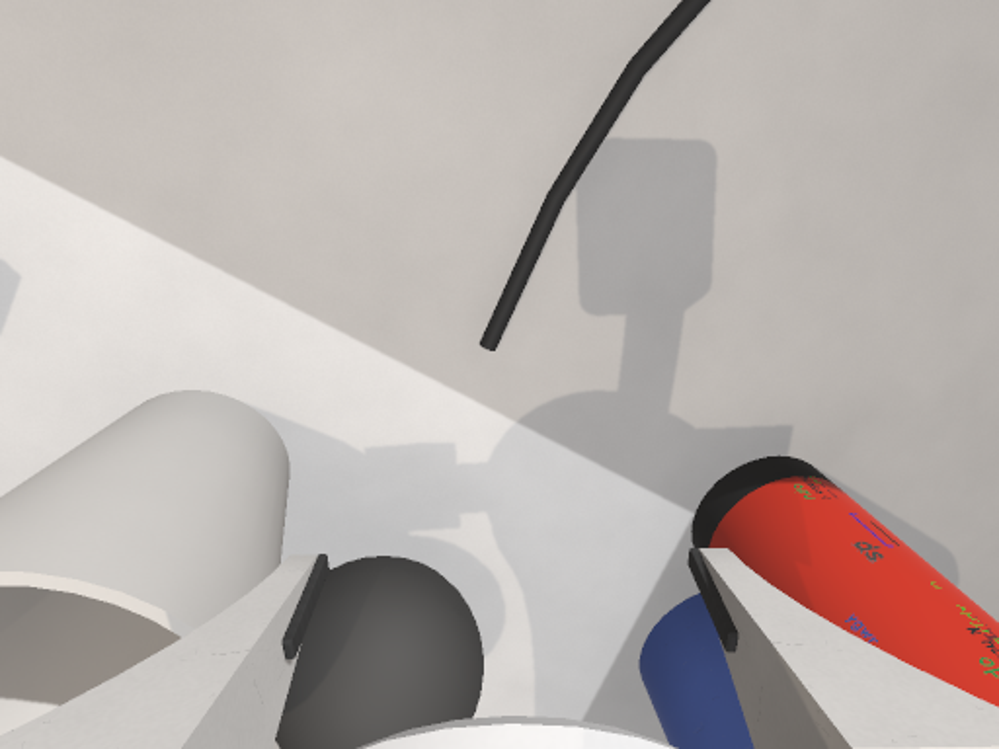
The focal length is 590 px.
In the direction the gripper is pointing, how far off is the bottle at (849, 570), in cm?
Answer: 4.4 cm
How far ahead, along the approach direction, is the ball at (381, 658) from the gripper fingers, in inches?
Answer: 1.1 in
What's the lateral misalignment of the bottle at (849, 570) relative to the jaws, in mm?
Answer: right 102 mm
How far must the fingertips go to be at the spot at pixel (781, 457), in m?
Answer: 0.156 m
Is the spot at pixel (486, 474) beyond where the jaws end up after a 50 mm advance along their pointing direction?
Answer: yes
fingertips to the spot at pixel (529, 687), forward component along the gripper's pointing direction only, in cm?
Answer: 9.4 cm
